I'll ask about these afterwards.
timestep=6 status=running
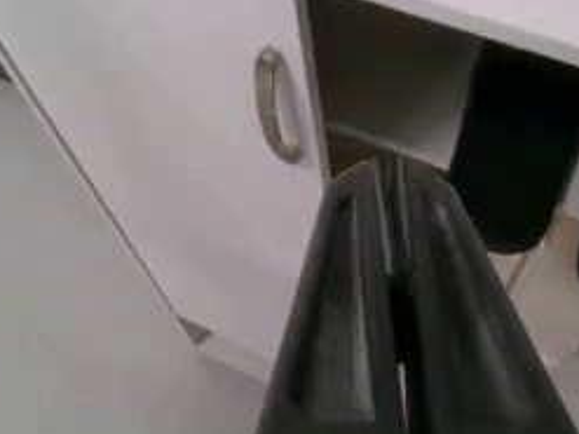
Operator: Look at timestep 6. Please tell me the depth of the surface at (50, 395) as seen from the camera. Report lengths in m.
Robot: 1.22
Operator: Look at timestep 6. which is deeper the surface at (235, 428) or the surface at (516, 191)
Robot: surface at (235, 428)
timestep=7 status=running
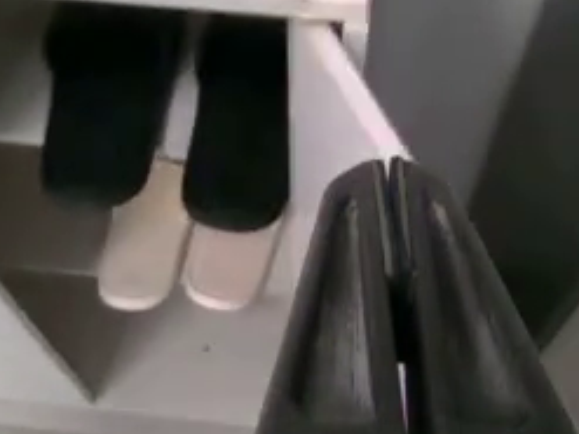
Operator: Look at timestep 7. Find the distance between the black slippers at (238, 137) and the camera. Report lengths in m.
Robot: 0.59
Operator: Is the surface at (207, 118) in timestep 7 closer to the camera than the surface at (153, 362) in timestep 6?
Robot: yes
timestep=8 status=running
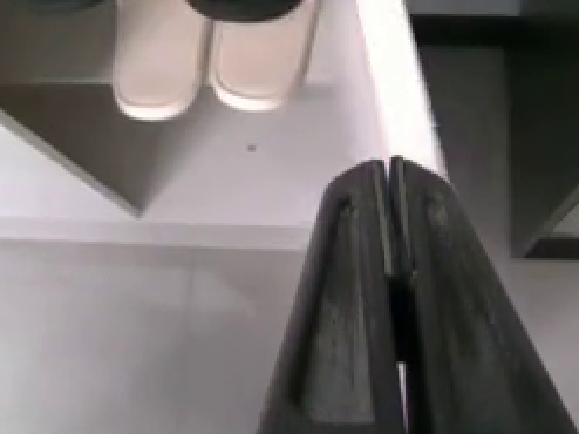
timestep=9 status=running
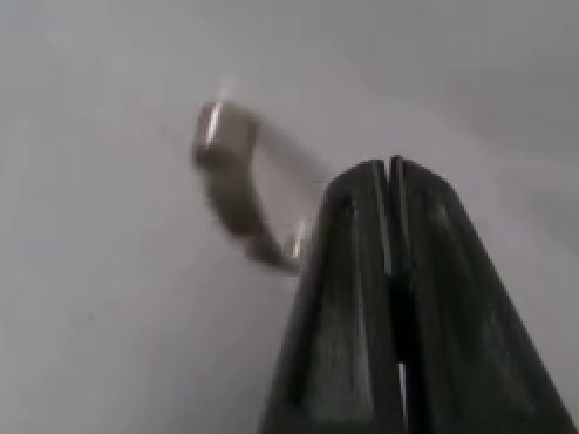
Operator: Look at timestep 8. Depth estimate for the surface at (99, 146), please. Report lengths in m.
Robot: 0.91
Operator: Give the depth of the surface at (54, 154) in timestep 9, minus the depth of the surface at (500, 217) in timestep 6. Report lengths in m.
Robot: 0.57
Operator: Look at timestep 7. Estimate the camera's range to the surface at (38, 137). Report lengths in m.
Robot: 0.61
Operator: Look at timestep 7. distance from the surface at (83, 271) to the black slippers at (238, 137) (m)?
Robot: 0.31
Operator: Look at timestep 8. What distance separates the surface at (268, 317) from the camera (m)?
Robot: 1.04
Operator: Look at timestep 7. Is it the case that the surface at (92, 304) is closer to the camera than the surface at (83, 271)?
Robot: no
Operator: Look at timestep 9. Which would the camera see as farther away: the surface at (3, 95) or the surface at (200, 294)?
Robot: surface at (3, 95)
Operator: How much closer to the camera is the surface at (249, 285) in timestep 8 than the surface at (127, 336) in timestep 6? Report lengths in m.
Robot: 0.19
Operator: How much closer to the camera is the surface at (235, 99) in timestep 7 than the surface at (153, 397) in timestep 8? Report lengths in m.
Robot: 0.46
